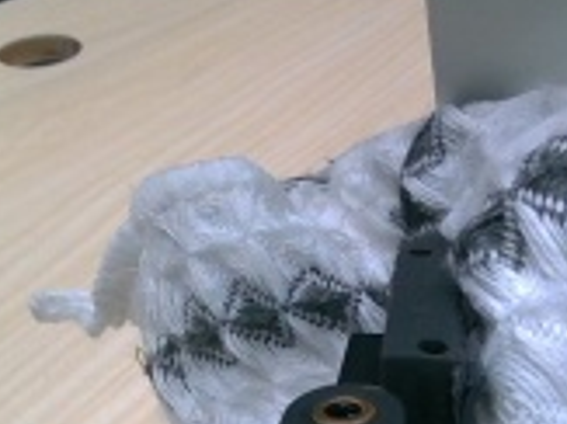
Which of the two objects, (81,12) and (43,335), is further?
(81,12)

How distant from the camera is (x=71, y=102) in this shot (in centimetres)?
47.2

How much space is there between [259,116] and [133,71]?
0.325 feet

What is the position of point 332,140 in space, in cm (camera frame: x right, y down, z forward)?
(2.8, -3.9, 42.2)

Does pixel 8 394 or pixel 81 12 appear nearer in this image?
pixel 8 394

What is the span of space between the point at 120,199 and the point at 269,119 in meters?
0.10

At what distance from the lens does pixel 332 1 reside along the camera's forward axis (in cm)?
59.0

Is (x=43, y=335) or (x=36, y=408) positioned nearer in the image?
(x=36, y=408)

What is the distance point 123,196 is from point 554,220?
0.32 m

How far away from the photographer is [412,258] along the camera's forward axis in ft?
0.32

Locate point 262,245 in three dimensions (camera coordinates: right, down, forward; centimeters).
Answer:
(-0.3, 0.6, 13.4)

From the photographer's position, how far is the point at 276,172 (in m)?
0.40

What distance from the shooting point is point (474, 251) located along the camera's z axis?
0.09 meters

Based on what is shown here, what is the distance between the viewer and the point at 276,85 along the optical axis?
47.9 cm

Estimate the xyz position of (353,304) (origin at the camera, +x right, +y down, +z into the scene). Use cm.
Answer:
(1.1, 1.4, 11.9)

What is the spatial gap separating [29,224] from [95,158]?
0.06 meters

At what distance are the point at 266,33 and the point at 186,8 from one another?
7.1 cm

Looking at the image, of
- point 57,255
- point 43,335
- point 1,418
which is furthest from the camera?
point 57,255

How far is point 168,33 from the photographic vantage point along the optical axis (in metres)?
0.55

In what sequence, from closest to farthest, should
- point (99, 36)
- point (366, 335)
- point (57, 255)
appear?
point (366, 335) → point (57, 255) → point (99, 36)

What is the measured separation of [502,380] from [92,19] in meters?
0.54

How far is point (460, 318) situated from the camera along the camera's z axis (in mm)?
83

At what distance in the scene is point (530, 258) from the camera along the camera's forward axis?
86 millimetres
